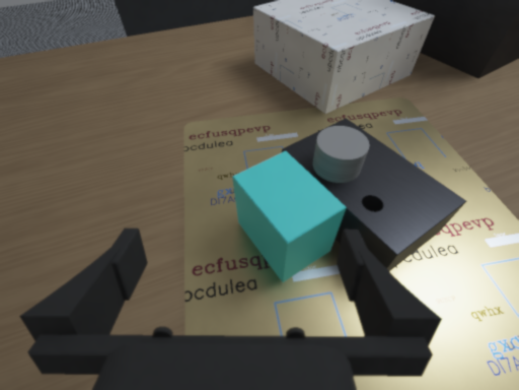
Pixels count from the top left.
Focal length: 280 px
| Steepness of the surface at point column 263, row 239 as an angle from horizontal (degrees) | 90 |
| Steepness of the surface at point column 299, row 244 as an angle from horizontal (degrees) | 90 |
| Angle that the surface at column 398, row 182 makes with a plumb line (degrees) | 90 |
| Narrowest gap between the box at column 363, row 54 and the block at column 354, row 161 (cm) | 7 |
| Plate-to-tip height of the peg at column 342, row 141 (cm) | 3 |
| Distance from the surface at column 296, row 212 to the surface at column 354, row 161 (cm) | 6 |
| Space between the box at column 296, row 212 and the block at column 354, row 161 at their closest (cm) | 1 |
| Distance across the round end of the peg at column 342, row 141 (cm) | 4 |
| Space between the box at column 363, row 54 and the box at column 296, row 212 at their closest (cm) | 15 |
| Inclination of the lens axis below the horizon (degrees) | 51 |
